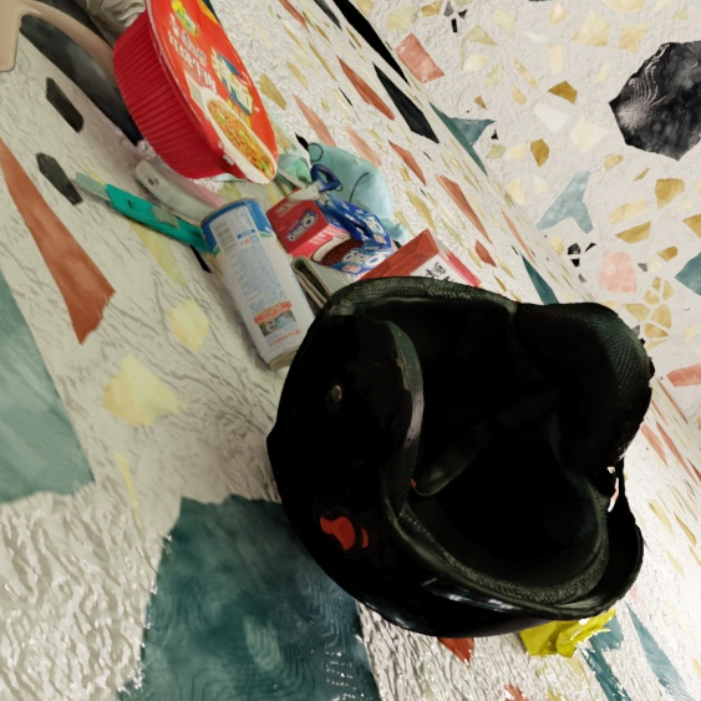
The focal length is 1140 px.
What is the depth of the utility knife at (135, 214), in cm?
89.1
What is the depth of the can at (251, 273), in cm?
92.6
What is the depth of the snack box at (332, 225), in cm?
123.9
